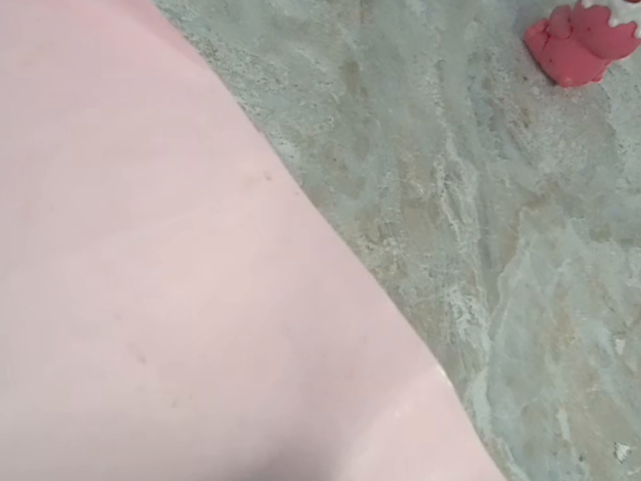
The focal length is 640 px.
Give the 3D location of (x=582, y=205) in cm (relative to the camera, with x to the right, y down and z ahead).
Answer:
(12.5, -1.7, 30.0)

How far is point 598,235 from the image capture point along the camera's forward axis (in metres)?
0.297

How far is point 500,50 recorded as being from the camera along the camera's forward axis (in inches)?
12.46

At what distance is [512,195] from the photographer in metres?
0.278

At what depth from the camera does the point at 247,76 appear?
9.09 inches

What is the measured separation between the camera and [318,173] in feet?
0.755

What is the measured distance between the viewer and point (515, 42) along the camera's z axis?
325mm

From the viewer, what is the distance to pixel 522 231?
0.272 metres

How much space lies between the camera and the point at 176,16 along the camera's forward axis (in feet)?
0.744

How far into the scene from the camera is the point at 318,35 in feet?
0.841

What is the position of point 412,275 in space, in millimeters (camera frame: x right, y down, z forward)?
(33, 11, 234)
